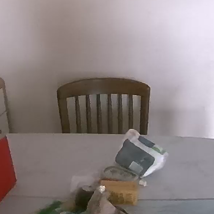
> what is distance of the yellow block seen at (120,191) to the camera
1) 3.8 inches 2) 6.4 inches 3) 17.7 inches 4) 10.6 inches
3
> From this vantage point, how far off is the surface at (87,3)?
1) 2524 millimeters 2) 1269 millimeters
2
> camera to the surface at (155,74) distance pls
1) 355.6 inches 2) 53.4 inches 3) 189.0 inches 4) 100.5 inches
2
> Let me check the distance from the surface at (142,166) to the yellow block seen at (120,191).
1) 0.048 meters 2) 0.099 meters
2
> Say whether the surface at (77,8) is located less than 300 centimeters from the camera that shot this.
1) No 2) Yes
2
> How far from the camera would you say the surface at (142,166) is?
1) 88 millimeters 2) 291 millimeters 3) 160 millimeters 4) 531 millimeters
4
